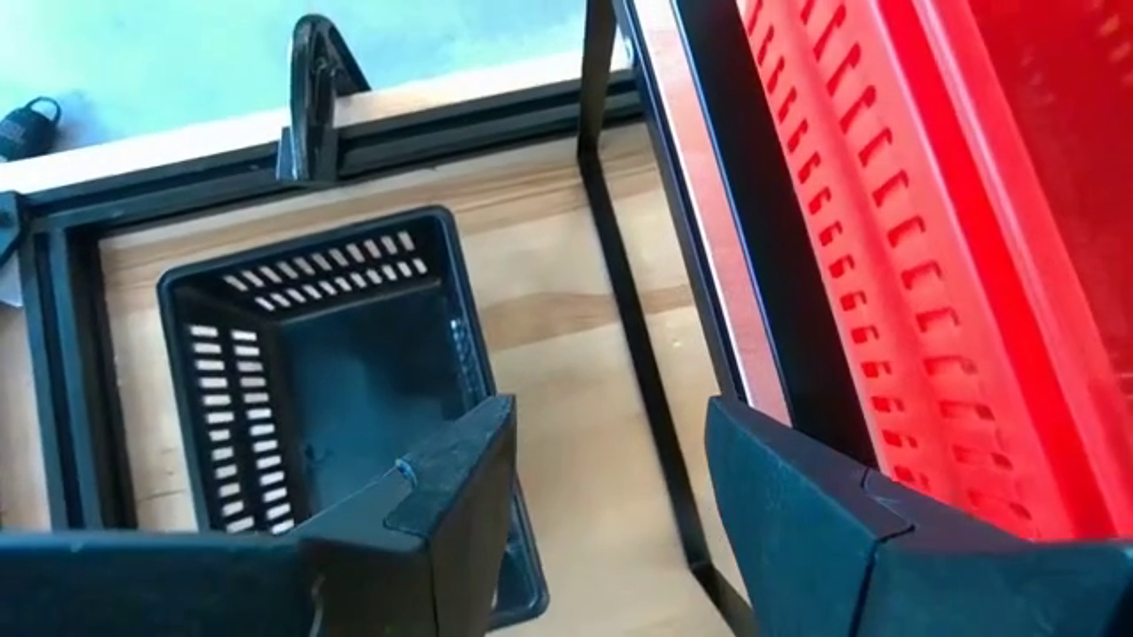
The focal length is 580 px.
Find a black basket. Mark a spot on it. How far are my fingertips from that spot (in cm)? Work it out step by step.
Where the fingertips would meet: pixel (623, 424), depth ≈ 11.0 cm
Black basket: pixel (328, 354), depth ≈ 26.2 cm
Forward = object depth − fingertip depth = 26.2 − 11.0 = 15.2 cm
Right of the fingertips ≈ -12.1 cm
Down from the fingertips ≈ -0.5 cm
Straight-line distance = √(forward² + right² + down²) = √(15.2² + (-12.1)² + (-0.5)²) = 19.4 cm
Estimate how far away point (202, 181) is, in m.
0.256
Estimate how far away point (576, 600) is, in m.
0.253
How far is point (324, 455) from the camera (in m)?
0.256
